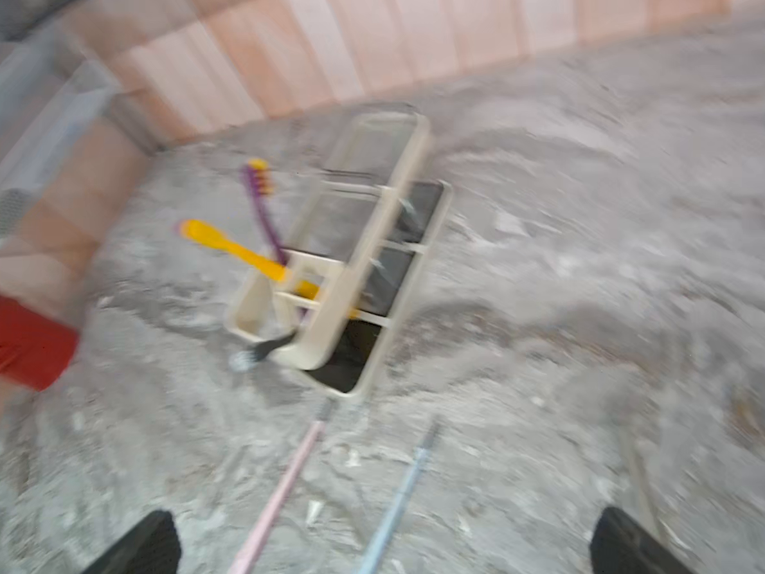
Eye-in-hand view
1. Which is closer to the end-of-arm tool, the blue toothbrush at x=376, y=550 or the pink toothbrush at x=264, y=524? Use a full sentence.
Of the pink toothbrush at x=264, y=524 and the blue toothbrush at x=376, y=550, the fingertips are closer to the blue toothbrush.
